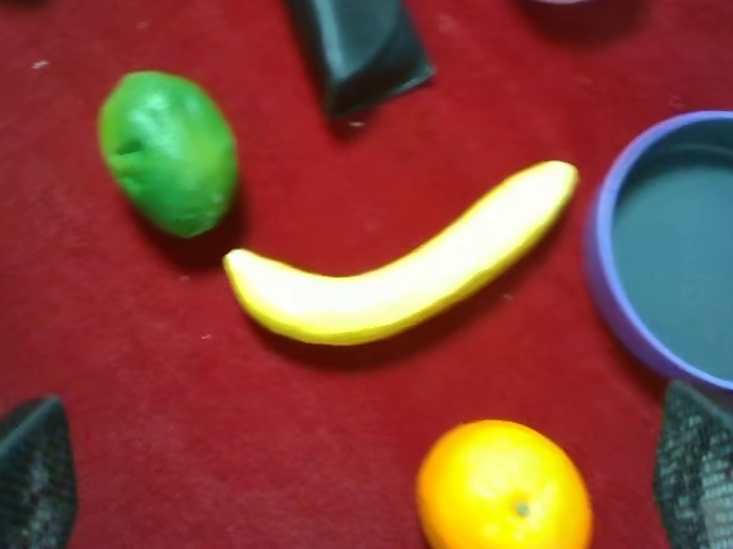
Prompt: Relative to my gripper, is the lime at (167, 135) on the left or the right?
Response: Left.

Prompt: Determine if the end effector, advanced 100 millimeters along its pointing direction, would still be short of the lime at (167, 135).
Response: Yes.

